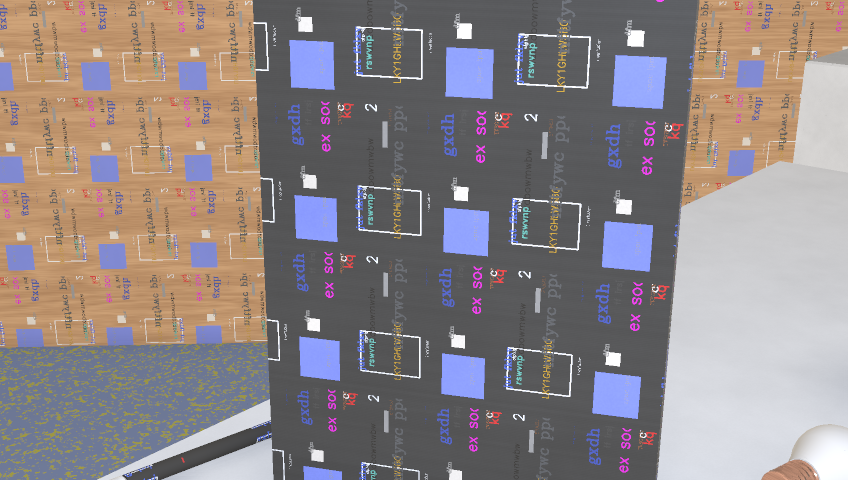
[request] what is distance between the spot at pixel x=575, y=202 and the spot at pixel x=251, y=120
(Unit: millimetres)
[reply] 2332 mm
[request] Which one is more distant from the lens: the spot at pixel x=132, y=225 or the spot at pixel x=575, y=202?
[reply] the spot at pixel x=132, y=225
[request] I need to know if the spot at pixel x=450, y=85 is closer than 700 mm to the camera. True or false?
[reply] true
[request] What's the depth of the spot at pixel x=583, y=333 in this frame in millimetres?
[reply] 388 mm
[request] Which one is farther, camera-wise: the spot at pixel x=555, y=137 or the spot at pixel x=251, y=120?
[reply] the spot at pixel x=251, y=120
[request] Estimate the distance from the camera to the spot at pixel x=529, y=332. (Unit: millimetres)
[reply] 394 mm
